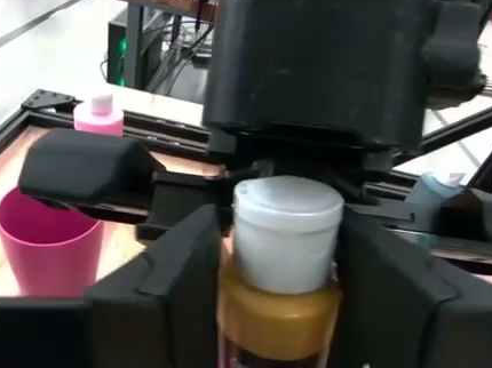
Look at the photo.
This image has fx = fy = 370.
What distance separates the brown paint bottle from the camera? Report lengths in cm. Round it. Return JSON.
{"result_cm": 9}
